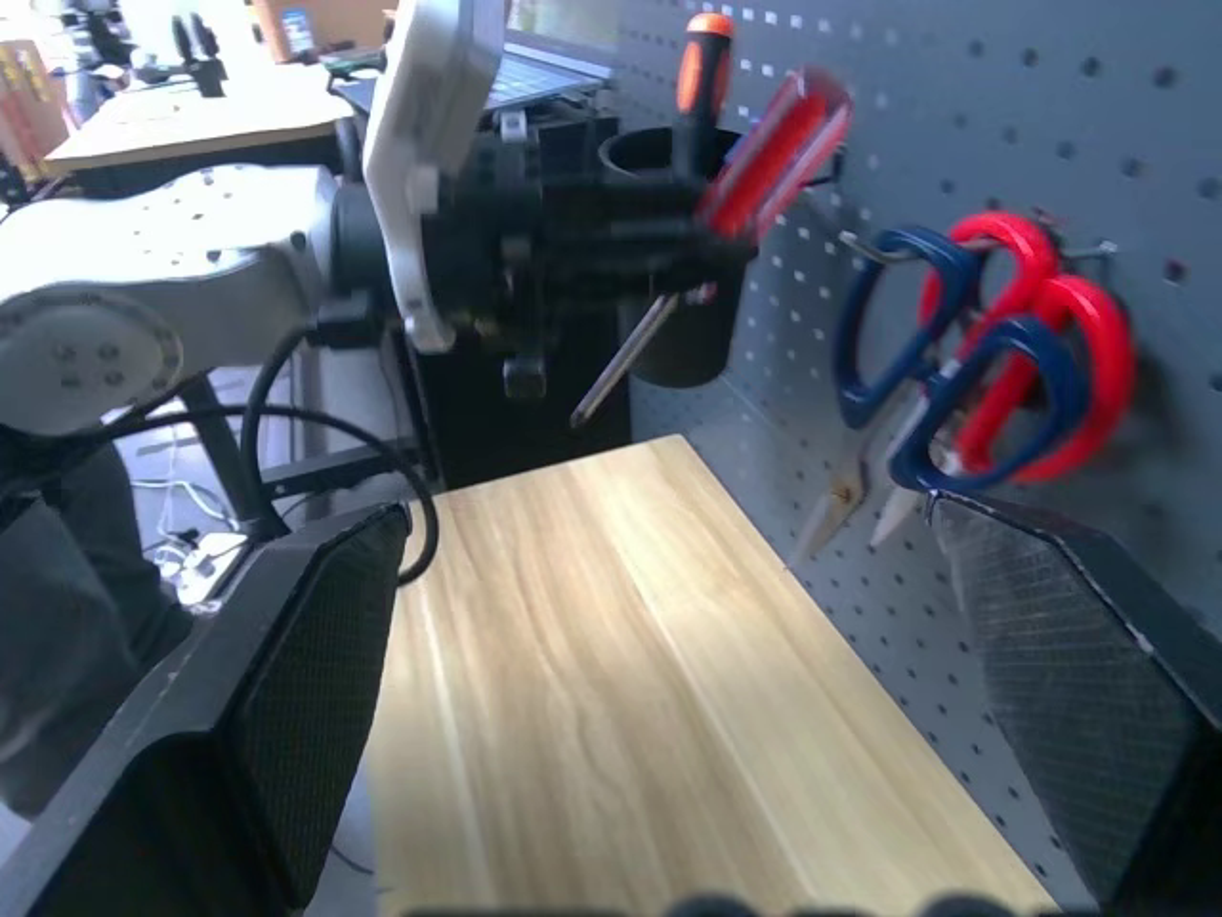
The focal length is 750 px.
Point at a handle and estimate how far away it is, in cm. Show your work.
Position in the image: (711, 33)
Edges: (676, 93), (723, 99)
Apparent size = sqrt((723 - 676)^2 + (99 - 93)^2) = 47 px
Physical size: about 2.2 cm
Distance from the camera = focal length * physical size / apparent size = 750 * 2.2 / 47 = 35.1 cm
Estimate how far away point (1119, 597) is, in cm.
7.0
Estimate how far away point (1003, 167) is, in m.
0.26
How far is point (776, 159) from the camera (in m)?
0.23
